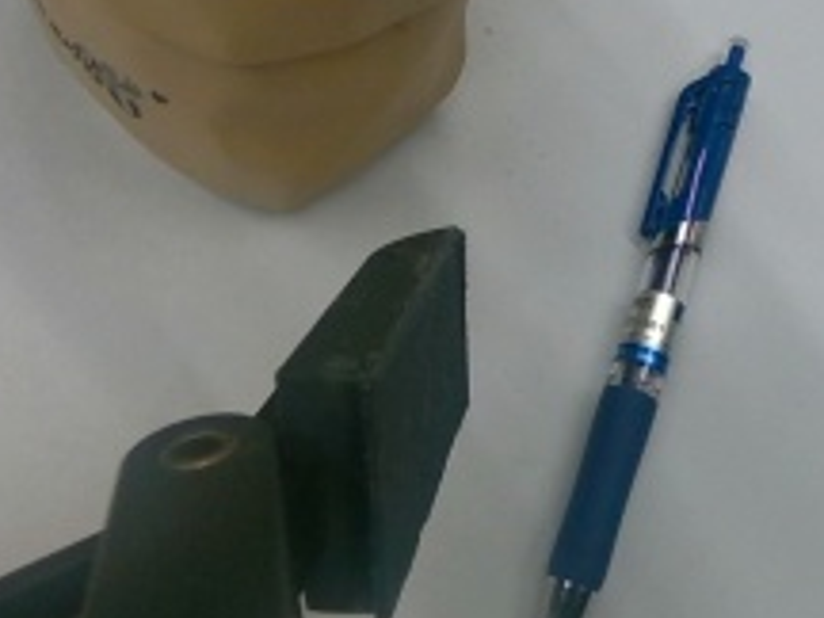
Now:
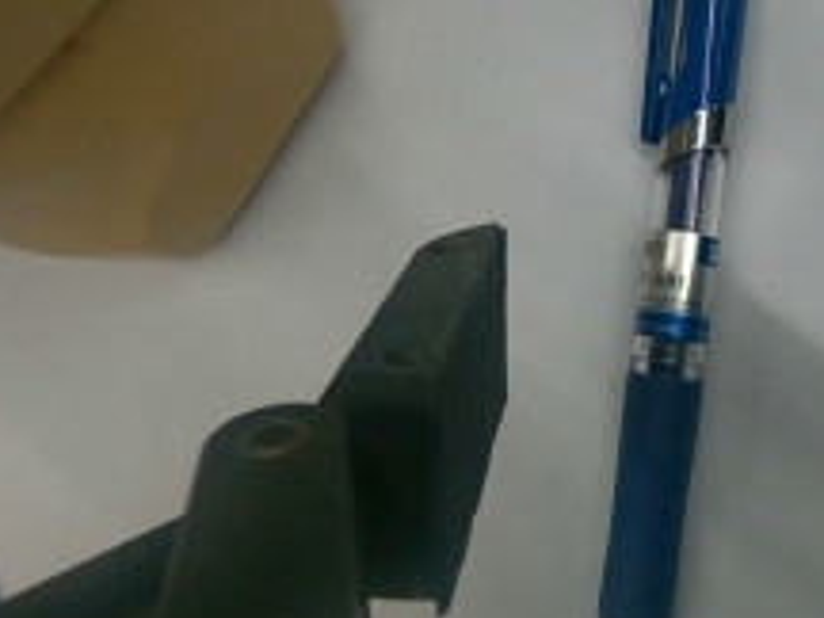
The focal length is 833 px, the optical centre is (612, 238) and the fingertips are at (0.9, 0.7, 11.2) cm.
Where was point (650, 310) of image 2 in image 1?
[632, 342]
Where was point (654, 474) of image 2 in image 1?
[616, 459]
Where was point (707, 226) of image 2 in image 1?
[680, 296]
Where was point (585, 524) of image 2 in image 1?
[546, 501]
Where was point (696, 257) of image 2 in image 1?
[670, 313]
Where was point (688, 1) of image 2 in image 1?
[689, 153]
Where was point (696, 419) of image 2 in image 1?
[649, 427]
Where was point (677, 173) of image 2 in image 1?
[661, 258]
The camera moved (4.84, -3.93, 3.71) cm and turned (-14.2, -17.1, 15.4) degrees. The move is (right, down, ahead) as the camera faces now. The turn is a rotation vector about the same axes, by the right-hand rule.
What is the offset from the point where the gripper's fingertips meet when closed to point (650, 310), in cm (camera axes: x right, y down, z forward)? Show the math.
Same point in image 1: (632, 342)
Lens distortion: small
Without the rotation = (632, 342) rotated by (14.2, 17.1, -15.4) degrees = (889, 91)
Shift in x = 889 − 650 = 239 px
Pixels from centre = 889 − 612 = 277 px
Depth = (focal length × move right − pixels from centre × move ahead) / shift = (833 × 4.84 − 277 × 3.71) / 239 = (4031.72 − 1027.67) / 239 = 3004.05 / 239 = 12.6 cm
Right of the camera = (x − centre x) × depth / focal length = (650 − 612) × 12.6 / 833 = 0.6 cm
Down from the camera = (y − centre y) × depth / focal length = (310 − 238) × 12.6 / 833 = 1.1 cm
Offset = (right, down, depth) − fingertips = (0.6, 1.1, 12.6) − (0.9, 0.7, 11.2) = (-0.3, 0.4, 1.4) cm
Would closing now pinch that exact spot? maybe
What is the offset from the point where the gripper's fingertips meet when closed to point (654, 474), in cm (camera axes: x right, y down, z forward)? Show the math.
Same point in image 1: (616, 459)
Lens distortion: small
Without the rotation = (616, 459) rotated by (14.2, 17.1, -15.4) degrees = (900, 211)
Shift in y = 211 − 474 = -263 px
Pixels from centre = 211 − 238 = -27 px
Depth = (focal length × move down − pixels from centre × move ahead) / shift = (833 × (-3.93) − (-27) × 3.71) / (-263) = (-3273.69 − (-100.17)) / (-263) = -3173.52 / (-263) = 12.1 cm
Right of the camera = (x − centre x) × depth / focal length = (654 − 612) × 12.1 / 833 = 0.6 cm
Down from the camera = (y − centre y) × depth / focal length = (474 − 238) × 12.1 / 833 = 3.4 cm
Offset = (right, down, depth) − fingertips = (0.6, 3.4, 12.1) − (0.9, 0.7, 11.2) = (-0.3, 2.7, 0.9) cm
Would closing now pinch that exact spot? no
